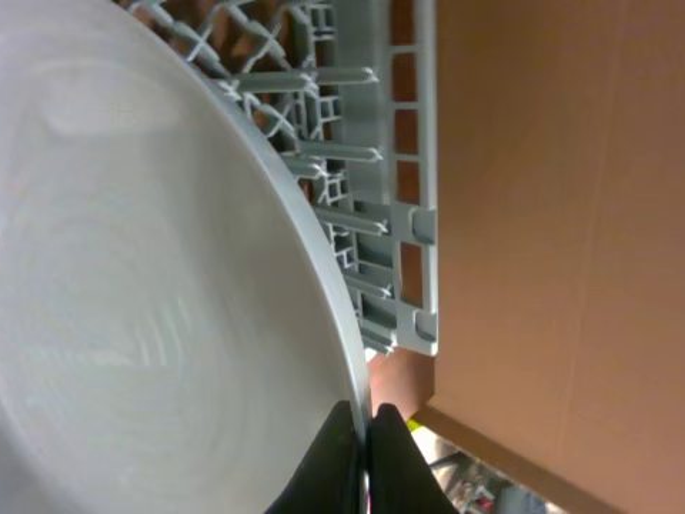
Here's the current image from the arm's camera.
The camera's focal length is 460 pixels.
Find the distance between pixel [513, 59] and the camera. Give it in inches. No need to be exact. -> 15 in
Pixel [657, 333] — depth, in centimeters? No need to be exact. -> 39 cm
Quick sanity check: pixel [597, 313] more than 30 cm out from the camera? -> Yes
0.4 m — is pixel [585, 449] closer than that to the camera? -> No
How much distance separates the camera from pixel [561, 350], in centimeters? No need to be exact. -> 47 cm
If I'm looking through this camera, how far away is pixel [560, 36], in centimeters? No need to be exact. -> 35 cm
